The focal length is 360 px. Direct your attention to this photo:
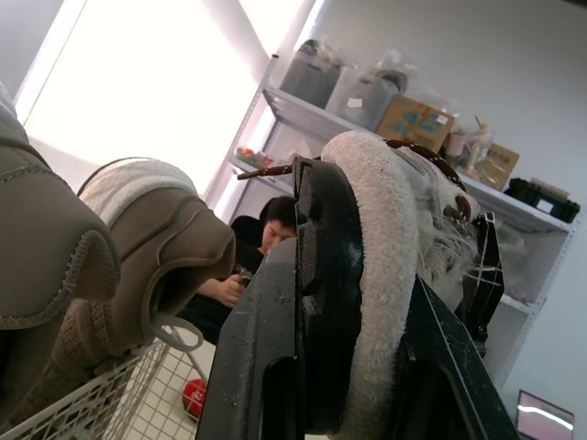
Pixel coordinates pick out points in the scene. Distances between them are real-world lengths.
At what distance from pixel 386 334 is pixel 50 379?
0.234 meters

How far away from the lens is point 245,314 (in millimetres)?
66

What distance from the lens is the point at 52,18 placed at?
0.968m

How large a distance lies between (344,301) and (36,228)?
9.1 cm

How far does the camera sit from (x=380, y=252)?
6.1cm

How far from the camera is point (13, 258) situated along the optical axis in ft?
0.310

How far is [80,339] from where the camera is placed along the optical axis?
212mm

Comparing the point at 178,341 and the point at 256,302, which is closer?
the point at 256,302

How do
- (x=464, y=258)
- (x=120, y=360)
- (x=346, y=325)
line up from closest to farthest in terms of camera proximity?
(x=346, y=325) < (x=464, y=258) < (x=120, y=360)

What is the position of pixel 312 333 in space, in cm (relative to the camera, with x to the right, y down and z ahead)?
(0.3, 1.9, 6.1)

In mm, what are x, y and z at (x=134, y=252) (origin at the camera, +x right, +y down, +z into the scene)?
(-97, 21, 221)

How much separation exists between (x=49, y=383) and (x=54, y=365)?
0.011 m

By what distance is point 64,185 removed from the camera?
0.397ft

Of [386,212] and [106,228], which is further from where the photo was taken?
[106,228]

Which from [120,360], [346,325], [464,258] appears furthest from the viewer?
[120,360]

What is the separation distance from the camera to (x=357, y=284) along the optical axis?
0.061m

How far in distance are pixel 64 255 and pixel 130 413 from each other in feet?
0.907

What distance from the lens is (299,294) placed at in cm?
6.8

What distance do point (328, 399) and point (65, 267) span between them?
8.0 cm

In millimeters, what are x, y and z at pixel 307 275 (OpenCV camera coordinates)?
(3, 10, 64)

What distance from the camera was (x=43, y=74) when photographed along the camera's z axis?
965 mm

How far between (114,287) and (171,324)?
0.427 feet

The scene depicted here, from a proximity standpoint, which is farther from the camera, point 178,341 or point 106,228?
point 178,341
